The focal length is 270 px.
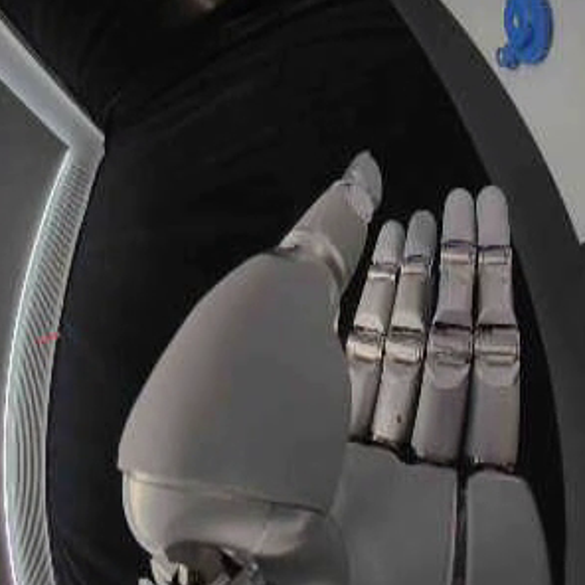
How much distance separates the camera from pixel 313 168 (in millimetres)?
869

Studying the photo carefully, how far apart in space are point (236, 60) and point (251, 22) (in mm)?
225

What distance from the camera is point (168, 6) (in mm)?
1135

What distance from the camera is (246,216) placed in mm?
921

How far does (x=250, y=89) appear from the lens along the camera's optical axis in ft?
3.650

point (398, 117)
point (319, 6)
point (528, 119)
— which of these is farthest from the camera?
point (319, 6)

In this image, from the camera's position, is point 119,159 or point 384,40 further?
point 119,159

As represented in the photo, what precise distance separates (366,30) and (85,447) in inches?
78.26

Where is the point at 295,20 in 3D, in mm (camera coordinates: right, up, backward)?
(-6, 1159, -1154)

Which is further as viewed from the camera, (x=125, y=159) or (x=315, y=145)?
(x=125, y=159)

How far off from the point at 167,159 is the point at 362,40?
102.7cm

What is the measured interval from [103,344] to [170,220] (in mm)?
565

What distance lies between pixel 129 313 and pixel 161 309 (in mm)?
206

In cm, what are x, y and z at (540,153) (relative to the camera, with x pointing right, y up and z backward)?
(23.0, 10.5, -17.0)

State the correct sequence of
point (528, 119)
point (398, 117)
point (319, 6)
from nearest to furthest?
point (528, 119), point (398, 117), point (319, 6)

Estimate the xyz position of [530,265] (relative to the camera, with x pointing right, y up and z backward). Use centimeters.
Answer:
(27.8, 2.4, -23.7)

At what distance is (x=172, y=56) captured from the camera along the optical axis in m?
1.416

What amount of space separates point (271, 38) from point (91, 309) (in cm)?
145.7

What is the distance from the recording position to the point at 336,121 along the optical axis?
0.886 metres

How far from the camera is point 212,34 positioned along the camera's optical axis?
1329 mm

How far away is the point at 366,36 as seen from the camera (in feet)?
3.119

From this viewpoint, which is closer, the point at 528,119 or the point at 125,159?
the point at 528,119

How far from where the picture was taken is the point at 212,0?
1.179m
